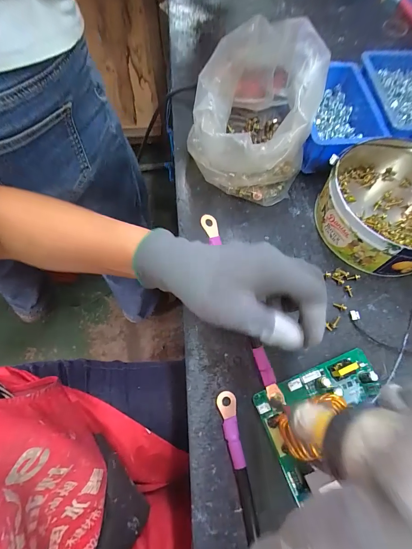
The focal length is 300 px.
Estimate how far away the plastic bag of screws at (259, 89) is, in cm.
34.3
